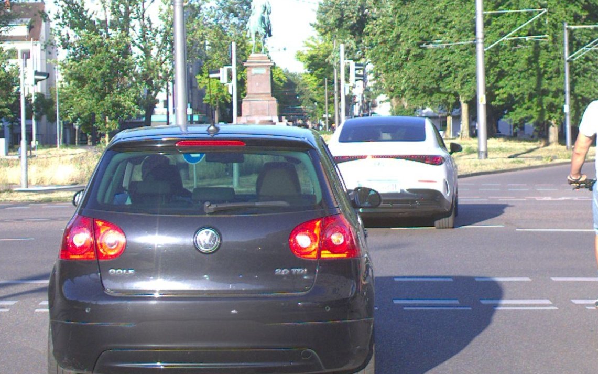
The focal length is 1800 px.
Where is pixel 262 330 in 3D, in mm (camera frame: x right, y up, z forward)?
(-179, -707, 8920)

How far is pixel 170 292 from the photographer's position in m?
8.74

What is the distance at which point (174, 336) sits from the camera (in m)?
8.87

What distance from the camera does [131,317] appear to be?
872 centimetres

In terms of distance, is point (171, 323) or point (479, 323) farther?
point (479, 323)

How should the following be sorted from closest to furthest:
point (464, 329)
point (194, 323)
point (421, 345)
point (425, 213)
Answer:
1. point (194, 323)
2. point (421, 345)
3. point (464, 329)
4. point (425, 213)

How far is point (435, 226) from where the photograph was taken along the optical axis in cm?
2338

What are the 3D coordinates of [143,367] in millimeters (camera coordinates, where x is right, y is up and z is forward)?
(-749, -865, 8698)

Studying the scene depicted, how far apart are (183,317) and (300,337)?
1.89 ft

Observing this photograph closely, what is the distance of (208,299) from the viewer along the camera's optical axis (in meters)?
8.68

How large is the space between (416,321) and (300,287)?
4.44 m

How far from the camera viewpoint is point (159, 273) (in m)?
8.78

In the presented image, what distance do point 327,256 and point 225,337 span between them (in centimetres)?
67

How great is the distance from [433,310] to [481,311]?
0.38 metres

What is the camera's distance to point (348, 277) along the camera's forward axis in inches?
348

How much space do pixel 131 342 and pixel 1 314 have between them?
508 centimetres

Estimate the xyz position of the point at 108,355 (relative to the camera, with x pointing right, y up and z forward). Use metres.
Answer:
(-0.92, -0.81, 8.73)

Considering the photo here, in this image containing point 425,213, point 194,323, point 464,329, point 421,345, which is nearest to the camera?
point 194,323

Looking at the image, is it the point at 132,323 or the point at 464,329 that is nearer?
the point at 132,323

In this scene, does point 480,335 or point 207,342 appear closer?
point 207,342

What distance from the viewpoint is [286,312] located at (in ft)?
28.6

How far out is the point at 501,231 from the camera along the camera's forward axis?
22462mm

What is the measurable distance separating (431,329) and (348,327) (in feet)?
13.1
